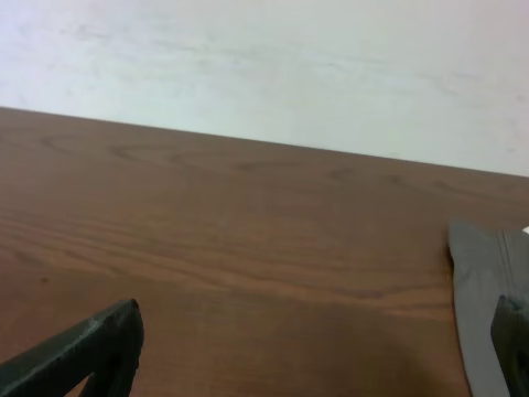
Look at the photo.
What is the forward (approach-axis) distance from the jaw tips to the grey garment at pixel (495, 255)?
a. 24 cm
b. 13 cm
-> a. 24 cm
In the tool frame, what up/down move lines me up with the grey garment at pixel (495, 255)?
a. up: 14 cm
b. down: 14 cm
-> b. down: 14 cm
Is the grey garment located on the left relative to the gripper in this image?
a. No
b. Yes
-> a. No
